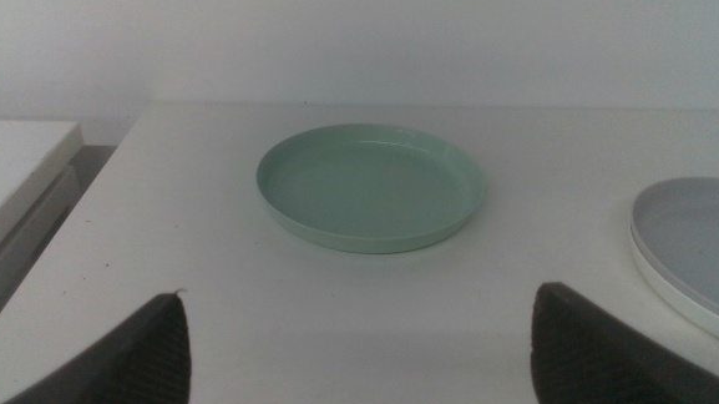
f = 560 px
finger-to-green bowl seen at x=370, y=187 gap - 36.0 cm
